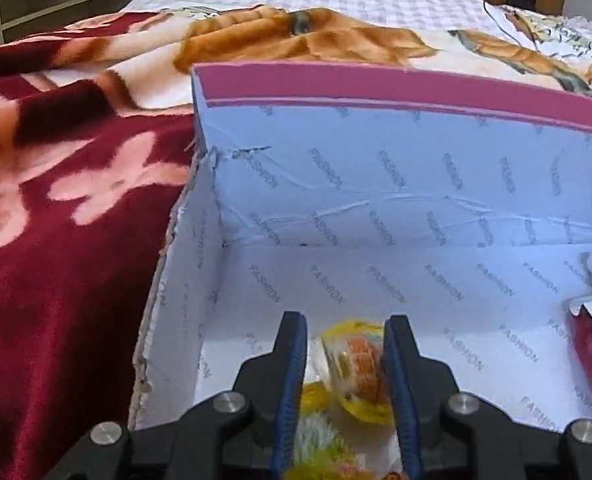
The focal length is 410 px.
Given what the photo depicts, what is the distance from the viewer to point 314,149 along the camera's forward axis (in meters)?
0.150

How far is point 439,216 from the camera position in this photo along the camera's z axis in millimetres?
179

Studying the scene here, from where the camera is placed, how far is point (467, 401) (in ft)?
0.241

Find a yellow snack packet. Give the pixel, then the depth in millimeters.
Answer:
[355, 371], 119 millimeters

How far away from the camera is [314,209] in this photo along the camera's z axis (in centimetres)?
17.6

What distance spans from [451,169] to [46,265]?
0.186m

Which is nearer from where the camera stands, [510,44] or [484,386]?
[484,386]

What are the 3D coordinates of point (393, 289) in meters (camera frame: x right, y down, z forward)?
(0.042, 0.022, 0.172)

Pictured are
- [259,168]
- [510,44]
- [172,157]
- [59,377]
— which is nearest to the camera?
[59,377]

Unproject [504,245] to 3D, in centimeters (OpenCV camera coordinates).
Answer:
(10.6, 0.4, 18.9)

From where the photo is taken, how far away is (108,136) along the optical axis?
272mm

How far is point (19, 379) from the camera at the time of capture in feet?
0.403

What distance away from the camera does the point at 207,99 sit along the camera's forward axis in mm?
133

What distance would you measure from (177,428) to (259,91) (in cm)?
10.6

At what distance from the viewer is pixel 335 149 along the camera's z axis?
0.495 ft

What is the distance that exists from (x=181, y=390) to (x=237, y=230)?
0.083 meters

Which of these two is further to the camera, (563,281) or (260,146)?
(563,281)

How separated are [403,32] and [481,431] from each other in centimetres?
59.7
